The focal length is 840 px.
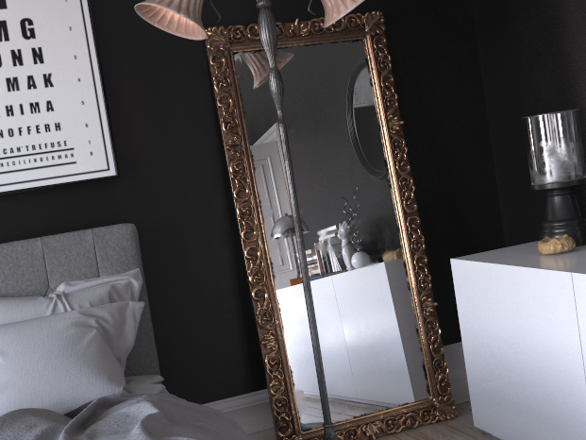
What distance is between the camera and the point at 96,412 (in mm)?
3061

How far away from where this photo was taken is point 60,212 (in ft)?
13.1

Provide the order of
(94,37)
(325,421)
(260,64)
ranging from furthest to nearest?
1. (260,64)
2. (94,37)
3. (325,421)

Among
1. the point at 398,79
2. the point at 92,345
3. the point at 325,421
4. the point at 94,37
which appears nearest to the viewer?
the point at 92,345

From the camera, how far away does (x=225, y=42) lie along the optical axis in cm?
417

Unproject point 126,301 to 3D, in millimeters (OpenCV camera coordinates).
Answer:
(-724, 356, 3648)

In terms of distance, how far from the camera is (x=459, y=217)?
15.4 feet

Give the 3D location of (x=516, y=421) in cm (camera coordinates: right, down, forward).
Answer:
(100, 90, 375)

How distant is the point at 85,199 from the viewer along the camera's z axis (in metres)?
4.03

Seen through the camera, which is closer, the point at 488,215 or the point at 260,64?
the point at 260,64

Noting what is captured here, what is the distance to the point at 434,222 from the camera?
4641 millimetres

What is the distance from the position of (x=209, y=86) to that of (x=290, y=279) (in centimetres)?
105

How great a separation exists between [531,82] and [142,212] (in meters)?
2.09

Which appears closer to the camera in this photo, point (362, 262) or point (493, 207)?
point (362, 262)

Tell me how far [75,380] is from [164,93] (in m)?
1.56

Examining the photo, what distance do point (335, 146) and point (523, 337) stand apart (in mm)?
1400

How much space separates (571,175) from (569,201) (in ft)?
0.44

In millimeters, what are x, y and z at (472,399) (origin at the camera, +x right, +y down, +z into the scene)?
(877, 879, 4101)

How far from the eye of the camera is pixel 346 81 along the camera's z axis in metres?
4.40

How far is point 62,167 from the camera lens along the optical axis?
3.95 m

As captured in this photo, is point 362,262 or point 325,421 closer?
point 325,421

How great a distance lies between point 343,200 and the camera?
4346 mm

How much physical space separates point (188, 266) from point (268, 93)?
971 millimetres
